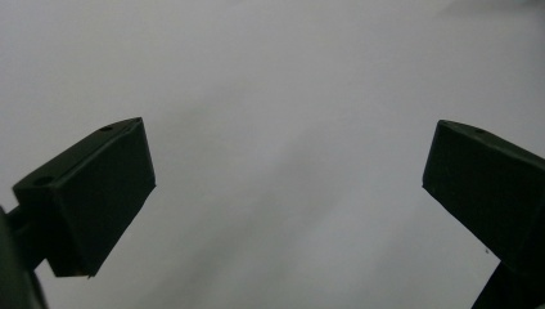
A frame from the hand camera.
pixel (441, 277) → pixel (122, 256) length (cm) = 17.9
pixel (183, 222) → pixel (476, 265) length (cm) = 17.4
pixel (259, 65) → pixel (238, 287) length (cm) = 15.8
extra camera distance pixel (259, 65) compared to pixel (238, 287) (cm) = 7.1
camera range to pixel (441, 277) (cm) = 15.9
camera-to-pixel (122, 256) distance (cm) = 14.9
